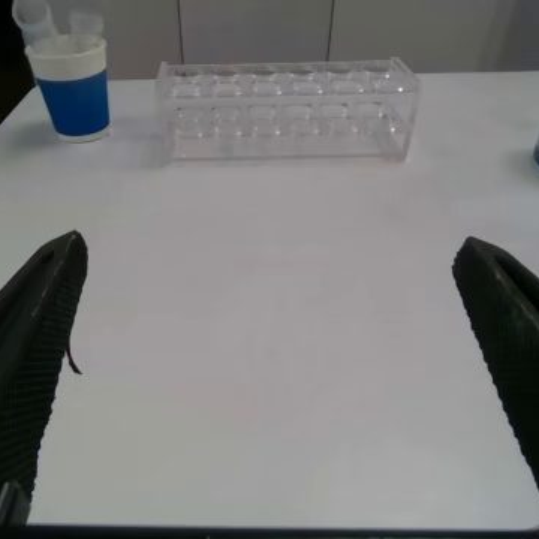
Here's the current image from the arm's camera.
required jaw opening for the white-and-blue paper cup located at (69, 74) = 6.3 cm
